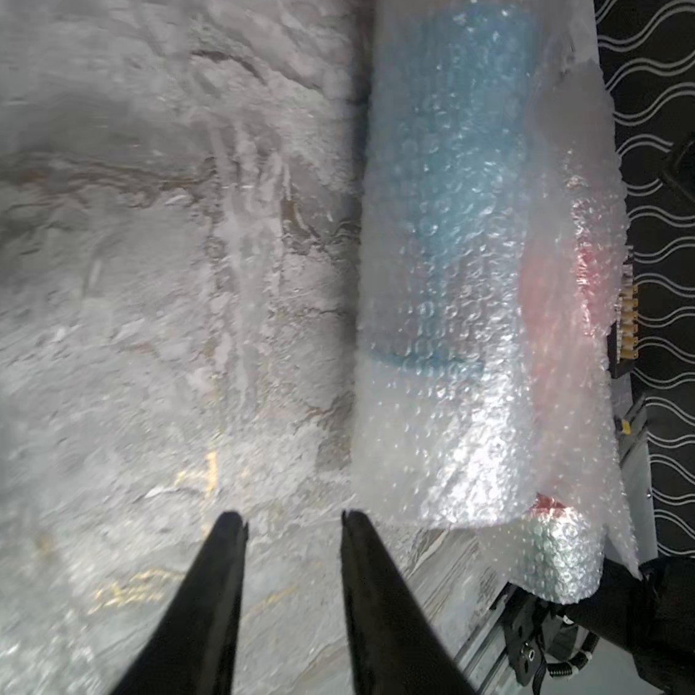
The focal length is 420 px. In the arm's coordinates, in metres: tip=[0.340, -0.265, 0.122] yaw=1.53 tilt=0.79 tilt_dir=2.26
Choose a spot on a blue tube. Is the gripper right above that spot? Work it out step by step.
Blue tube: pixel (450, 209)
Going straight down, the gripper lands at: (150, 438)
Gap right in the picture ≈ 0.127 m
Gap up in the picture ≈ 0.099 m
Picture right, in the arm's axes = (cos(yaw), sin(yaw)) = (cos(1.53), sin(1.53)) = (0.041, 0.999)
Picture up, in the arm's axes = (-sin(yaw), cos(yaw)) = (-0.999, 0.041)
Move = gap right × picture right + gap up × picture up = 0.127 × (0.041, 0.999) + 0.099 × (-0.999, 0.041) = (-0.094, 0.131) m
Goal = tip + move = (0.340, -0.265) + (-0.094, 0.131) = (0.246, -0.134) m
Distance to move = √((-0.094)² + 0.131²) = 0.161 m
Lined up (within 0.02 m)? 0.161 ≥ 0.02, so no
